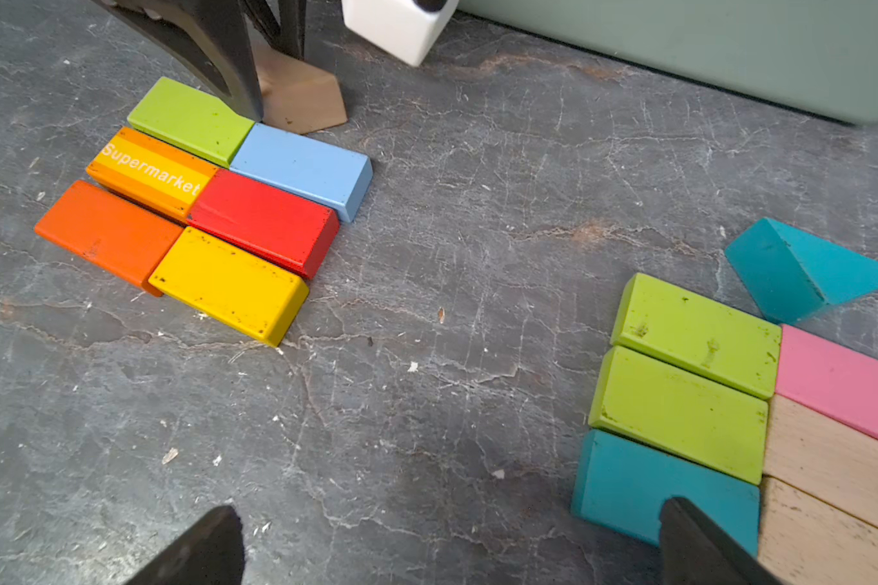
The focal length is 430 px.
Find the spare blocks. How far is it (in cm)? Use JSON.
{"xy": [775, 430], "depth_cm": 16.3}
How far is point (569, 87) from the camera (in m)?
0.244
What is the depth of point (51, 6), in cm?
26.4
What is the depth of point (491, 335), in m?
0.190
